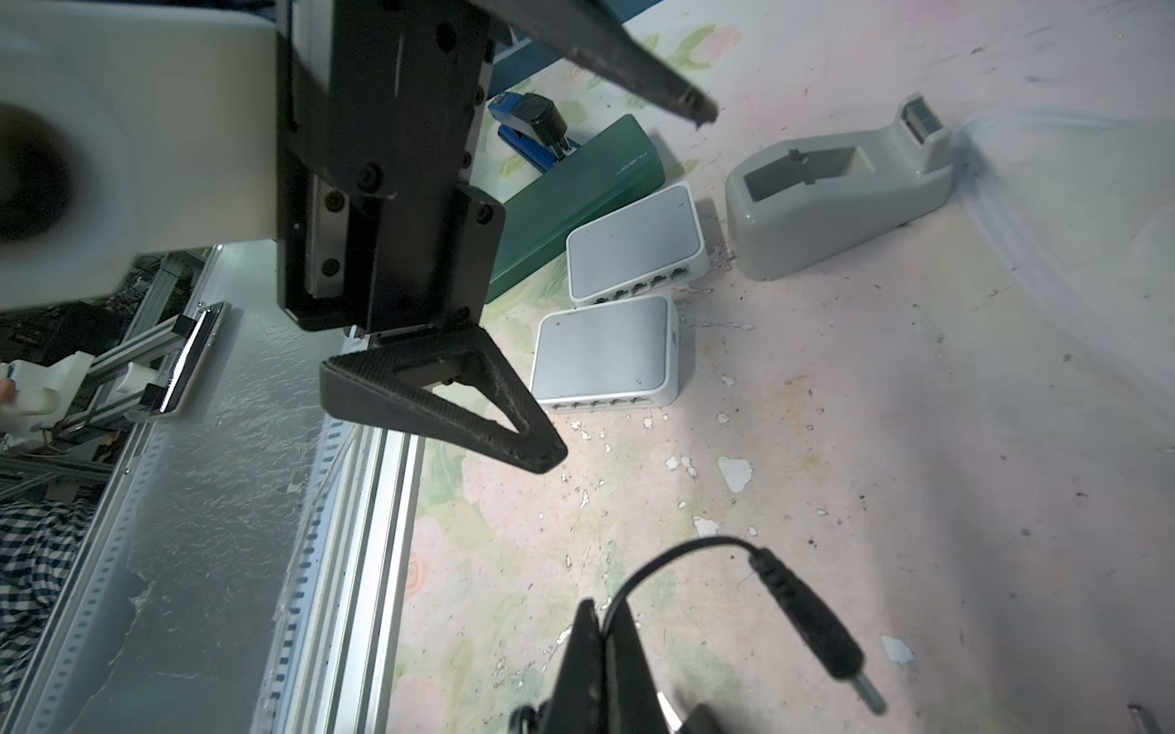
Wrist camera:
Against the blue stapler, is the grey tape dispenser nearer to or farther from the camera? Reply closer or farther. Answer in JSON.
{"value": "closer"}
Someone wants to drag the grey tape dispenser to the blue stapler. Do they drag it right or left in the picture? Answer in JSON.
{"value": "left"}
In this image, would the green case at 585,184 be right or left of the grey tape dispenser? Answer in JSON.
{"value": "left"}
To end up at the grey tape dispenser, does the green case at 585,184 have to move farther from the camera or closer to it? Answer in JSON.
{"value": "closer"}
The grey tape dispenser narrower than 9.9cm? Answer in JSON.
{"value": true}
